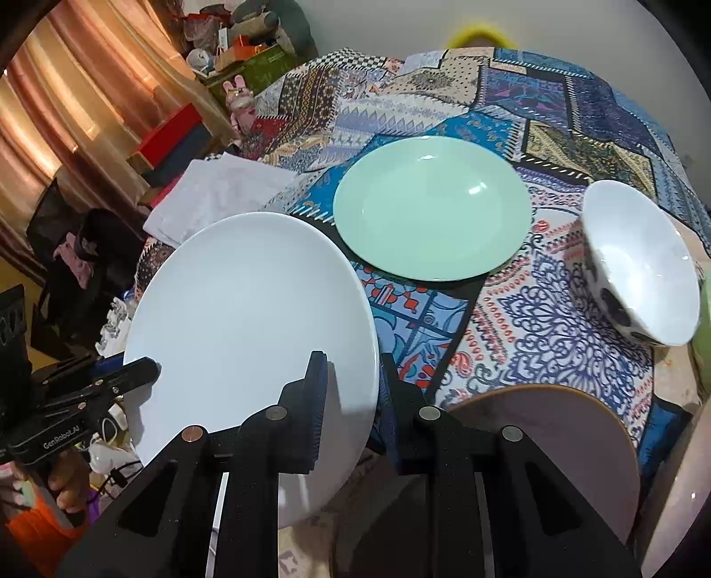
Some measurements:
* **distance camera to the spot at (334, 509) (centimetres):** 13.3
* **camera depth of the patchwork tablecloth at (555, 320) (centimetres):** 14.4
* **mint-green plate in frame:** YES
